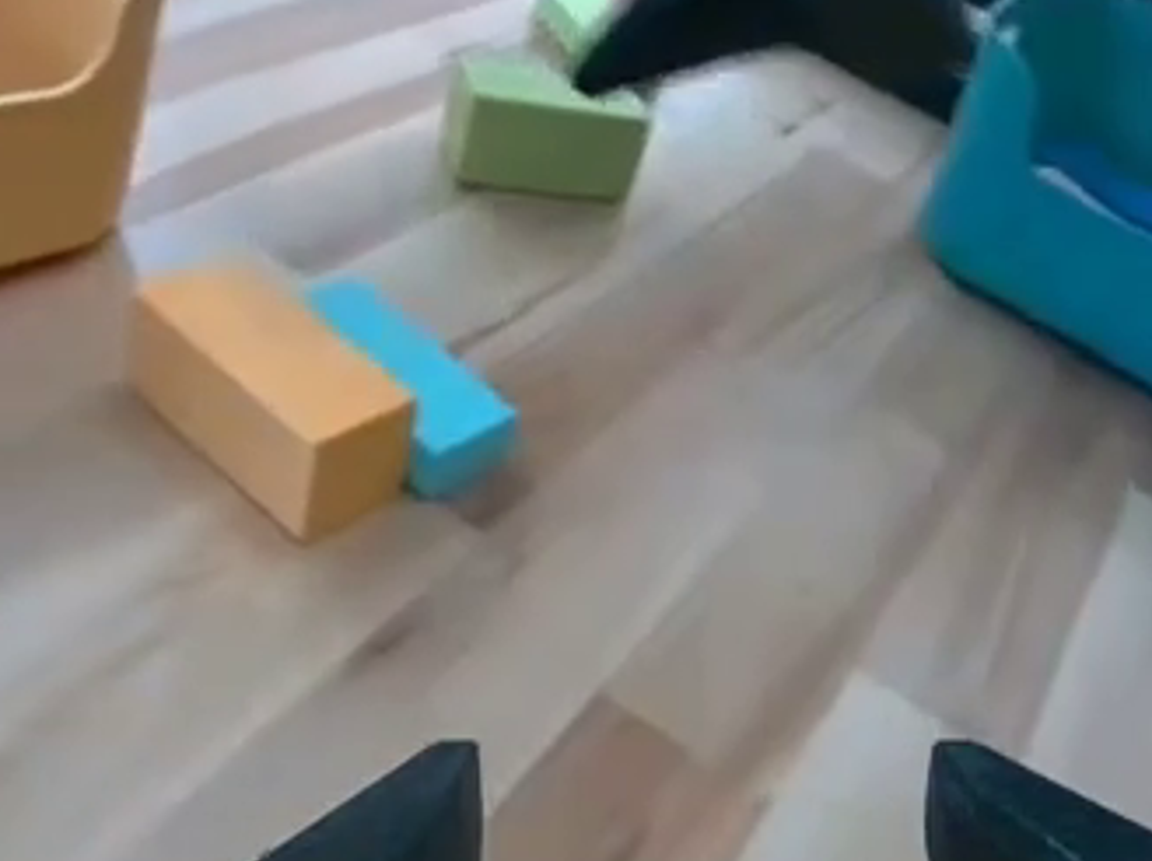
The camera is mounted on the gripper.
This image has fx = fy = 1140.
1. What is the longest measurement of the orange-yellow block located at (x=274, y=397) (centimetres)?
6.8 centimeters.
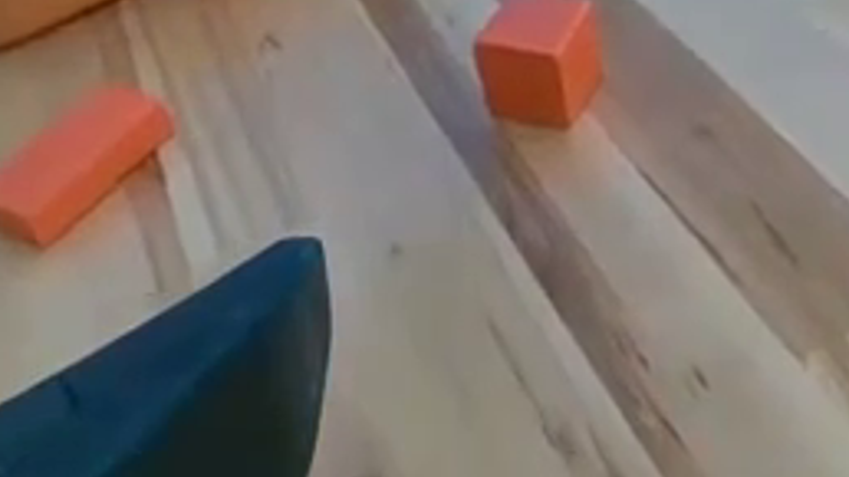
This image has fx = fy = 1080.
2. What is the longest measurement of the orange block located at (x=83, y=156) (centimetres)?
6.1 centimeters.
